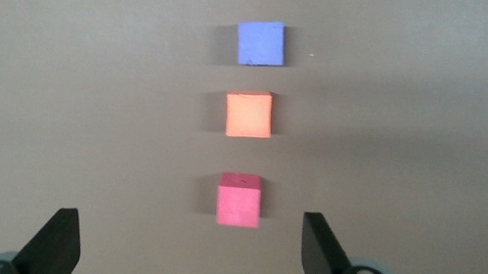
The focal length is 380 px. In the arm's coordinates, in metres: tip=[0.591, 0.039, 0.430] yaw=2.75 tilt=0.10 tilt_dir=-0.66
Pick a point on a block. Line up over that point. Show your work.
Block: at (239, 189)
Spot straight below the gripper: (233, 115)
Error right in the picture ≈ 0.007 m
Error up in the picture ≈ -0.108 m
Picture right, in the arm's axes = (cos(yaw), sin(yaw)) = (cos(2.75), sin(2.75)) = (-0.924, 0.382)
Picture up, in the arm's axes = (-sin(yaw), cos(yaw)) = (-0.382, -0.924)
Move = error right × picture right + error up × picture up = 0.007 × (-0.924, 0.382) + (-0.108) × (-0.382, -0.924) = (0.035, 0.102) m
New position = tip + move = (0.591, 0.039) + (0.035, 0.102) = (0.626, 0.141) m
Length of the move = √(0.035² + 0.102²) = 0.108 m
Already lined up (within 0.02 m)? 0.108 ≥ 0.02, so no
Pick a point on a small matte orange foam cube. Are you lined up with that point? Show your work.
Small matte orange foam cube: at (247, 106)
Spot straight below the gripper: (233, 115)
Error right in the picture ≈ 0.021 m
Error up in the picture ≈ 0.014 m
Picture right, in the arm's axes = (cos(yaw), sin(yaw)) = (cos(2.75), sin(2.75)) = (-0.924, 0.382)
Picture up, in the arm's axes = (-sin(yaw), cos(yaw)) = (-0.382, -0.924)
Move = error right × picture right + error up × picture up = 0.021 × (-0.924, 0.382) + 0.014 × (-0.382, -0.924) = (-0.025, -0.005) m
New position = tip + move = (0.591, 0.039) + (-0.025, -0.005) = (0.566, 0.034) m
Length of the move = √((-0.025)² + (-0.005)²) = 0.025 m
Lined up (within 0.02 m)? 0.025 ≥ 0.02, so no
